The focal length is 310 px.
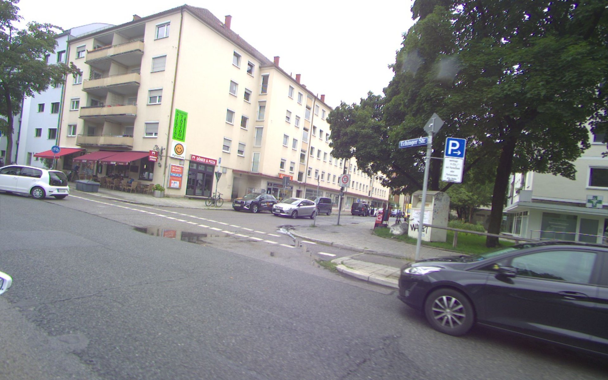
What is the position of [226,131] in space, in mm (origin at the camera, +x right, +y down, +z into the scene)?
(-7638, -6221, 30376)

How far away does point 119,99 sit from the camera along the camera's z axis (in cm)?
3076

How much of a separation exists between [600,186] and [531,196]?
13.3ft

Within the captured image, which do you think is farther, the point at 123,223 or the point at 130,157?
the point at 130,157

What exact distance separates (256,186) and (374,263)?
25760 millimetres

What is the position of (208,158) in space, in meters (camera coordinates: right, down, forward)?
(-8.85, -3.56, 28.61)

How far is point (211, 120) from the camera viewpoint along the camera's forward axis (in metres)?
28.5

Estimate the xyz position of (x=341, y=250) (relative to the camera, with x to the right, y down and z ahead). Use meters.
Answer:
(1.19, 1.67, 10.37)

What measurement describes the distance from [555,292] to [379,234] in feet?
38.0

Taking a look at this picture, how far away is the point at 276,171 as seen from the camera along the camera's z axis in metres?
35.1

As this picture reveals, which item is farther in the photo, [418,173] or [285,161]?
[285,161]

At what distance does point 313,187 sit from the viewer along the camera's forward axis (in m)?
43.4

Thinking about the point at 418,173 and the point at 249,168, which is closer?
the point at 418,173

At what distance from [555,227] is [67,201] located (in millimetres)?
29952

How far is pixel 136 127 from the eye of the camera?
27.7 m

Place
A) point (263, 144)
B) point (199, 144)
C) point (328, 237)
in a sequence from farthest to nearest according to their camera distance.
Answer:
point (263, 144) > point (199, 144) > point (328, 237)

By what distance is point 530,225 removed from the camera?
22674 mm

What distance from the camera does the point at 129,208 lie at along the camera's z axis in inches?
597

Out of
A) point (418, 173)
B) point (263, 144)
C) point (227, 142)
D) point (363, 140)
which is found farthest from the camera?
point (263, 144)

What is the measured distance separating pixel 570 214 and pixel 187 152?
30.1 metres

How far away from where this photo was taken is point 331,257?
358 inches

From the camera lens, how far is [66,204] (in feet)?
46.7

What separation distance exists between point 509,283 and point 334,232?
39.2 ft
